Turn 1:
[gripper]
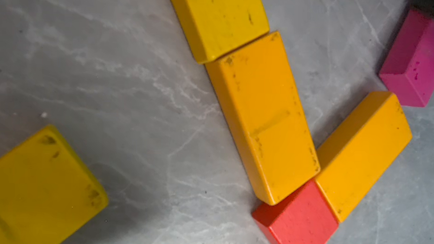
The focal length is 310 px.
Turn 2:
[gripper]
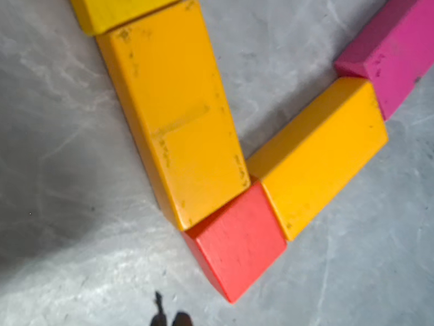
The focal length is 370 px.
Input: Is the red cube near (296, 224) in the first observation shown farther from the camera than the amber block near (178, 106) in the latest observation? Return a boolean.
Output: true
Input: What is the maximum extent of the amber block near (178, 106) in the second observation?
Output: 6.1 cm
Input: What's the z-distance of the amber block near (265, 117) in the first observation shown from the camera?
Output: 12.4 cm
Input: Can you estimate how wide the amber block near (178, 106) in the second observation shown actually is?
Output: 3.1 cm
